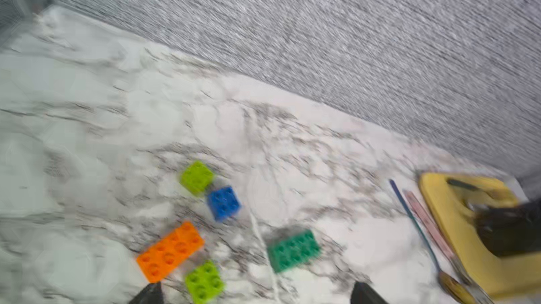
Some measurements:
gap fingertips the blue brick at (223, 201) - 0.184 m
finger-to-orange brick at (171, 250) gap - 0.170 m
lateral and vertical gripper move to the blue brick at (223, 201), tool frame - 0.037 m left / 0.073 m down
